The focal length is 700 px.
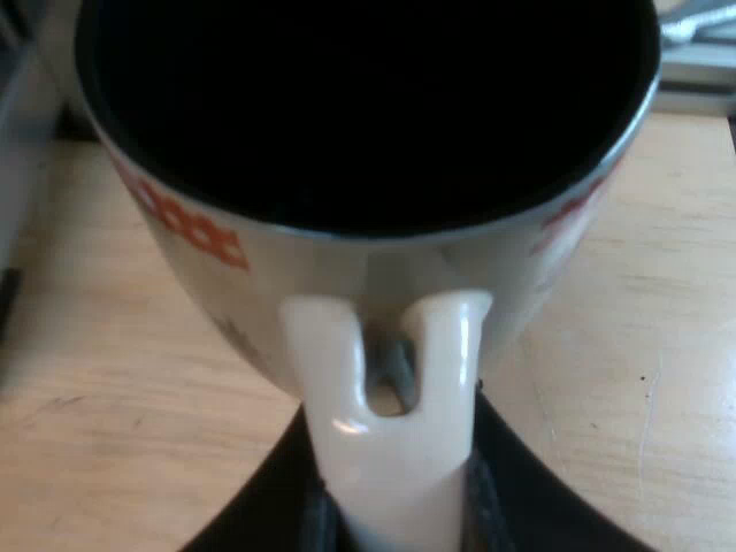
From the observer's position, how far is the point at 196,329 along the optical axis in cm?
27.9

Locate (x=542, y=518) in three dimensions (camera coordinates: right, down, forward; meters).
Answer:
(0.017, 0.024, 0.073)

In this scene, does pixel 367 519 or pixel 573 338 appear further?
pixel 573 338

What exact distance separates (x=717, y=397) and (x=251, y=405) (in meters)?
0.174

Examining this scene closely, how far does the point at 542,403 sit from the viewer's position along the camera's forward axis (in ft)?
0.865

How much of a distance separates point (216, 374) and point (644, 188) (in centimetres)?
20.4

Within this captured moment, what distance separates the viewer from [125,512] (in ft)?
0.790

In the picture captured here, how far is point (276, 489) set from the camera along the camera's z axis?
8.0cm

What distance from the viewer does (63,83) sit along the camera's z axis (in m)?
0.306

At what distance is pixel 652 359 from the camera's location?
274 mm

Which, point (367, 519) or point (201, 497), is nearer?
point (367, 519)

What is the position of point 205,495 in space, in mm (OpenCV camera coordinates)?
(-60, 71, 244)

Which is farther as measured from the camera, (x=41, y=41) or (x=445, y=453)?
(x=41, y=41)

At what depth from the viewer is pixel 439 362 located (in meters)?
0.089

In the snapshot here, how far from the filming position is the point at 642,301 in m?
0.288

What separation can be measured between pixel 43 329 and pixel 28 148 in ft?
0.243

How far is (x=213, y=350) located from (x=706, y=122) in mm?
253
